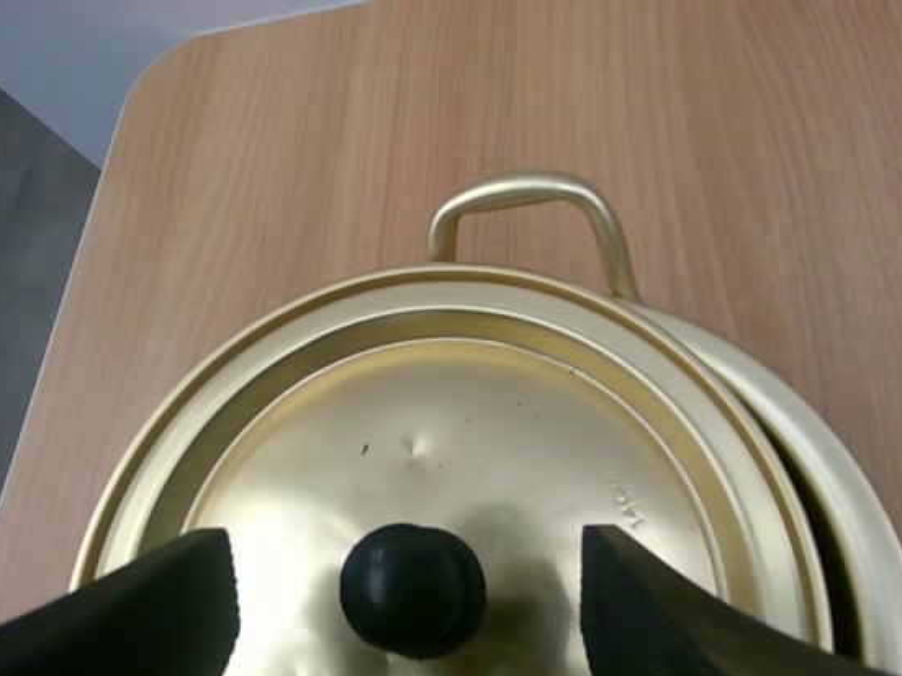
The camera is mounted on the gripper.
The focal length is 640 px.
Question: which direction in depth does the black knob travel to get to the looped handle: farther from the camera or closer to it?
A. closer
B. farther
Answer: B

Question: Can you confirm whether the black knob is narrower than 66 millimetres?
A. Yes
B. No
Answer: A

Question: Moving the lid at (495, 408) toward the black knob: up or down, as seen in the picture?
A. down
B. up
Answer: A

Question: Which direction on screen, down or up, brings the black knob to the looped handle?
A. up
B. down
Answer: A

